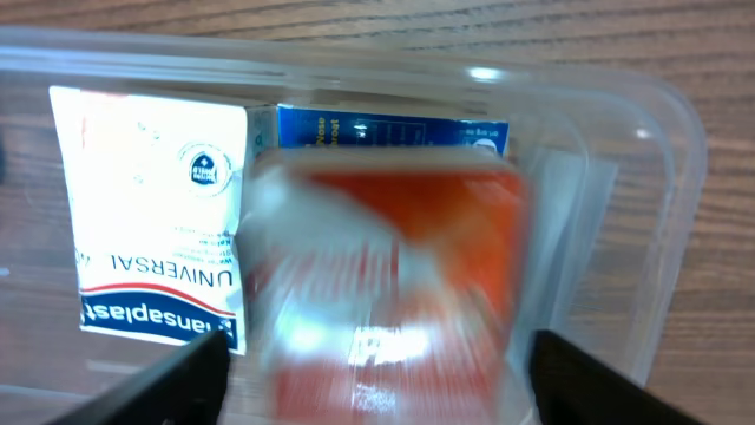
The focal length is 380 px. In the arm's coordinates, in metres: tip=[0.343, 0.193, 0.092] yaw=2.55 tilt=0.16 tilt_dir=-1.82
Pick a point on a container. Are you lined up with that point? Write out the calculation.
Container: pixel (606, 139)
Where the gripper would land: (385, 225)
Gap right in the image ≈ 0.099 m
Gap up in the image ≈ 0.043 m
Image right, in the arm's axes = (cos(yaw), sin(yaw)) = (cos(2.55), sin(2.55)) = (-0.830, 0.558)
Image up, in the arm's axes = (-sin(yaw), cos(yaw)) = (-0.558, -0.830)
Move = gap right · image right + gap up · image up = 0.099 · (-0.830, 0.558) + 0.043 · (-0.558, -0.830) = (-0.106, 0.020) m
Goal = tip + move = (0.343, 0.193) + (-0.106, 0.020) = (0.237, 0.213) m
Distance to move = √((-0.106)² + 0.020²) = 0.108 m
Lined up (within 0.02 m)? 0.108 ≥ 0.02, so no
